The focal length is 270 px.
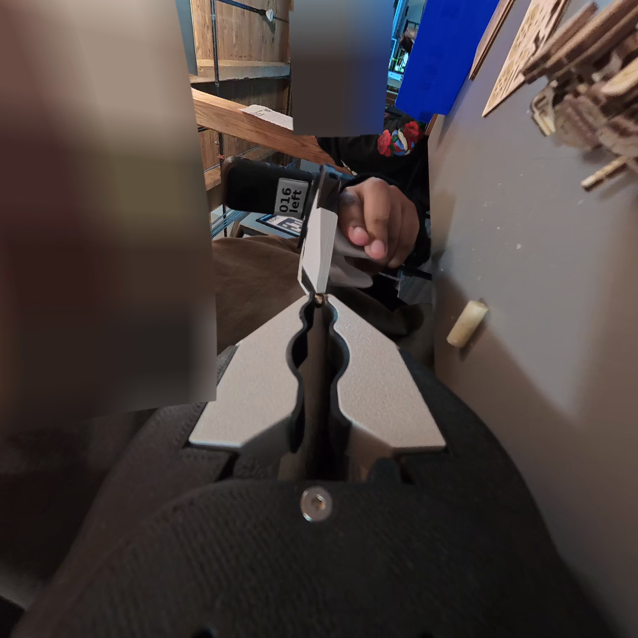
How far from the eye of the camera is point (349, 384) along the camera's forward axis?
80 mm

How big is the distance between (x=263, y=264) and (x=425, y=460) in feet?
1.033

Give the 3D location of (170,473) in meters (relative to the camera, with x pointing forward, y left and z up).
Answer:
(0.058, 0.032, -0.034)

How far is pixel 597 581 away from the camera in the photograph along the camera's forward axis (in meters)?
0.058

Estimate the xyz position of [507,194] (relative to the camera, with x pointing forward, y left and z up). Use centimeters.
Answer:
(16.3, -11.5, 7.6)

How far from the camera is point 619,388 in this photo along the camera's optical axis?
0.067 m

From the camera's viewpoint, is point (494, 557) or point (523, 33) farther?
point (523, 33)

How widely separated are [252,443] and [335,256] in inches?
7.21

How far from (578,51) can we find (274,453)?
0.424 feet

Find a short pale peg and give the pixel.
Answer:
(466,322)

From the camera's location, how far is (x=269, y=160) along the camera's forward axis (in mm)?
4904

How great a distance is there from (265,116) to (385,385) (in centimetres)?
234.0

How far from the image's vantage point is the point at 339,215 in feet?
0.666

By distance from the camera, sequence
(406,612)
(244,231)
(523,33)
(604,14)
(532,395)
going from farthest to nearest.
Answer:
(244,231), (523,33), (532,395), (604,14), (406,612)

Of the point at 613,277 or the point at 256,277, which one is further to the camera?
the point at 256,277

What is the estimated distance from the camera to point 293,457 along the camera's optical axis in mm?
176

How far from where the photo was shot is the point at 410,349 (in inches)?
8.73

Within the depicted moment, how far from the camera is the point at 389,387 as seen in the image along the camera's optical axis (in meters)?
0.079
